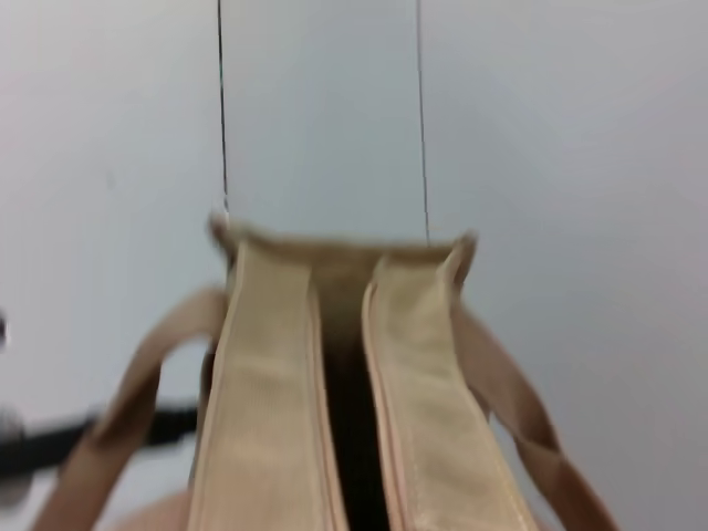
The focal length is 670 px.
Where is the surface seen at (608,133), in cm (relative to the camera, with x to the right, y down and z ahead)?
(21.4, -11.5, 58.3)

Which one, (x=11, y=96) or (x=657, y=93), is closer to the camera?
(x=657, y=93)

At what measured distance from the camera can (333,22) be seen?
86.2 centimetres

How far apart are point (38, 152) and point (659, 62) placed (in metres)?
0.69

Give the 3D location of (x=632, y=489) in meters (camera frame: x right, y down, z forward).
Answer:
(0.227, 0.187, 0.567)

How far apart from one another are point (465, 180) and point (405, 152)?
10.7cm

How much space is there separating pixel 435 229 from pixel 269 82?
378mm

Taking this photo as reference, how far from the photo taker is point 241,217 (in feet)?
3.15

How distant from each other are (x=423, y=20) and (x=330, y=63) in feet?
0.57

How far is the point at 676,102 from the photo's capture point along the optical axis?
0.55m

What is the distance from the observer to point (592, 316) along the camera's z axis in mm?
587

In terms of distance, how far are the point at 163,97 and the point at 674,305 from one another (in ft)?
2.30

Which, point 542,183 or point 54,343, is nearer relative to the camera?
point 542,183

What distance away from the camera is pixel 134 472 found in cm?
90.6

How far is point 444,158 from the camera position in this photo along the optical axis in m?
0.71

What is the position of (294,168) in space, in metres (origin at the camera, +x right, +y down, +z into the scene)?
(-0.090, -0.134, 0.911)

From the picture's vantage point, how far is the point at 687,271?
540 mm

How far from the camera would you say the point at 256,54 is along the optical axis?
958mm

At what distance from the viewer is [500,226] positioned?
654mm

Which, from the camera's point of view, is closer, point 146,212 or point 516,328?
point 516,328

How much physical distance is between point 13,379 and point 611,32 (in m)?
0.75
